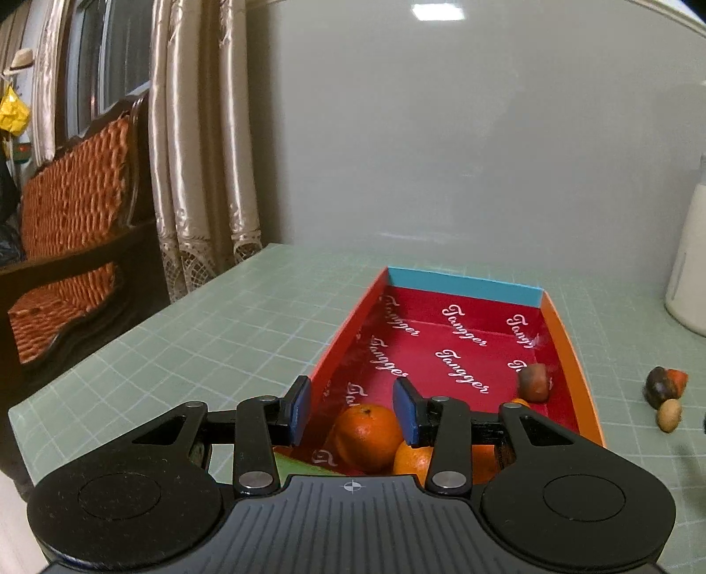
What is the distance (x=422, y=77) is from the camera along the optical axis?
431 millimetres

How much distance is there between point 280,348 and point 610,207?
0.521 meters

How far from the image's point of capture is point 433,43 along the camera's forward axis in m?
0.395

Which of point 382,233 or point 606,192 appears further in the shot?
point 382,233

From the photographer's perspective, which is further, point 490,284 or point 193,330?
point 193,330

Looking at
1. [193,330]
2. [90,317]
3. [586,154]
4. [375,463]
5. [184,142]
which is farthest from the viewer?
[90,317]

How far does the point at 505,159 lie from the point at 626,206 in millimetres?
222

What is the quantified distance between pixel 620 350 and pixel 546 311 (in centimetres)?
12.9

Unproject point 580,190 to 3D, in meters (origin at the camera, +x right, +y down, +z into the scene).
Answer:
(0.357, -0.179, 0.401)

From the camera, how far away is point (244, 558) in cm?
3.9

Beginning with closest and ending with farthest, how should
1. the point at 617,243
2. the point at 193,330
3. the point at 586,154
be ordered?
the point at 193,330 → the point at 586,154 → the point at 617,243

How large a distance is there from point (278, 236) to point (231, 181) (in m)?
0.159

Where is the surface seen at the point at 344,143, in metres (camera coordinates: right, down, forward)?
(-0.013, -0.284, 0.534)

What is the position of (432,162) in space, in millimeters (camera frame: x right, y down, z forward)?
(131, -231, 489)

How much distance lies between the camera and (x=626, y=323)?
323 mm

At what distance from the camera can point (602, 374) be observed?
0.819 ft

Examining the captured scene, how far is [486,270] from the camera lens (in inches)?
19.00

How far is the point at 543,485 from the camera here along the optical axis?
52mm

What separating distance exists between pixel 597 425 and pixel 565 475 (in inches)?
4.78

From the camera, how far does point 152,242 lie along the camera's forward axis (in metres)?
0.610

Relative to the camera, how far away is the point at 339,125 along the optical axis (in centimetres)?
52.3

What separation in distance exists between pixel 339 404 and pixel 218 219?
50.4 cm

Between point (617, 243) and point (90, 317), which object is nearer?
point (617, 243)
